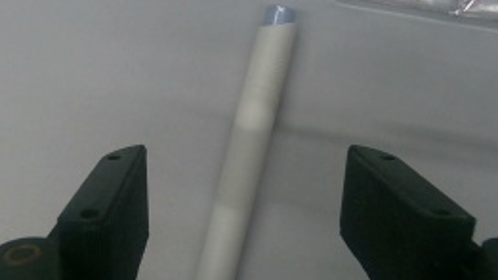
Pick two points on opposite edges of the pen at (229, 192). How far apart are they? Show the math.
Actual span ≈ 1.3 cm
Edge pixels: (215, 189), (254, 199)
Span in pixels = √((254 - 215)² + (199 - 189)²) = 40 px
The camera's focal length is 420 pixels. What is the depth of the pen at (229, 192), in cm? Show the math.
Distance = focal length · actual span / span in pixels = 420 · 1.3 / 40 = 13.7 cm
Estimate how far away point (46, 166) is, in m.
0.15
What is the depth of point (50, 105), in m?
0.15
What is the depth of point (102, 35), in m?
0.15
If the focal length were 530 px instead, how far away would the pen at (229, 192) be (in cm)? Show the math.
Distance = focal length · actual span / span in pixels = 530 · 1.3 / 40 = 17.2 cm
